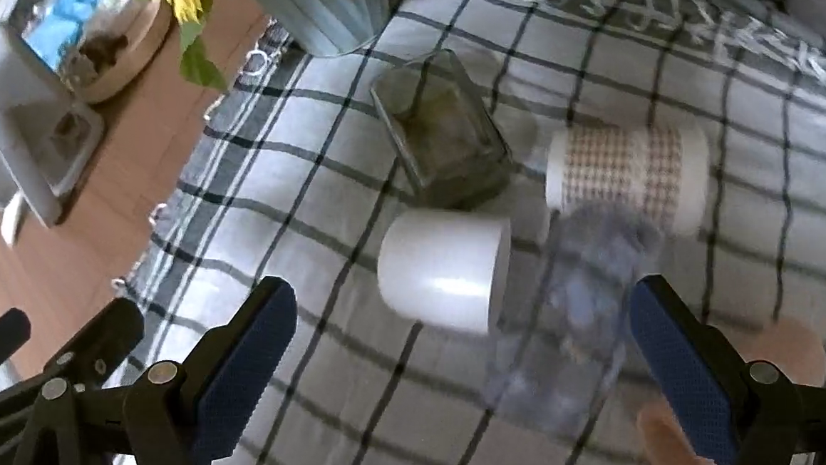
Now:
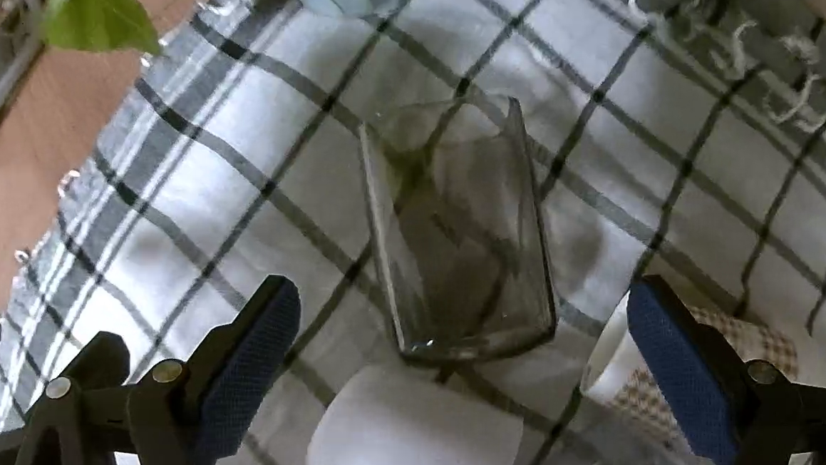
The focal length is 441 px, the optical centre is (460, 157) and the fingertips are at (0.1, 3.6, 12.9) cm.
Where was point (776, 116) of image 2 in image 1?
[638, 27]
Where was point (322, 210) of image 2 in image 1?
[357, 160]
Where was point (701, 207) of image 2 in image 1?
[603, 95]
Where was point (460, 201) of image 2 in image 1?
[440, 127]
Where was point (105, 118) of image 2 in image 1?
[181, 161]
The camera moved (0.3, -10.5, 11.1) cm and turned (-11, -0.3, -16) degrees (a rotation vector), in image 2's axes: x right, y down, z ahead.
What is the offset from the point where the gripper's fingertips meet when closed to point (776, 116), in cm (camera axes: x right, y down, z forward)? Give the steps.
In image 1: (638, 27)
Lens distortion: large, but it has little effect on this depth
Corrected for the turn = (638, 27) rotated by (11, 0.3, 16) degrees = (696, -10)
Shift in y = -10 - 116 = -126 px
Pixels from centre = -10 - 157 = -167 px
Depth = (focal length * move down - pixels from centre * move ahead) / shift = (441 * (-10.5) - (-167) * 11.1) / (-126) = (-4630.5 - (-1853.7)) / (-126) = -2776.8 / (-126) = 22.0 cm
Right of the camera: about 19.5 cm
Down from the camera: about -2.6 cm
From the fingertips = (right, down, depth) - fingertips = (19.5, -2.6, 22.0) - (0.1, 3.6, 12.9) = (19.4, -6.2, 9.1) cm
If I closed now, would that point be between the fingertips? no
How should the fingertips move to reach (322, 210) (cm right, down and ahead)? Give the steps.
In image 1: (357, 160)
Lens distortion: small
Corrected for the turn = (357, 160) rotated by (11, 0.3, 16) degrees = (372, 46)
Shift in y = 46 - 210 = -164 px
Pixels from centre = 46 - 157 = -111 px
Depth = (focal length * move down - pixels from centre * move ahead) / shift = (441 * (-10.5) - (-111) * 11.1) / (-164) = (-4630.5 - (-1232.1)) / (-164) = -3398.4 / (-164) = 20.7 cm
Right of the camera: about -6.7 cm
Down from the camera: about 2.6 cm
From the fingertips = (right, down, depth) - fingertips = (-6.7, 2.6, 20.7) - (0.1, 3.6, 12.9) = (-6.8, -1.0, 7.8) cm
If I closed now, would that point be between the fingertips? no
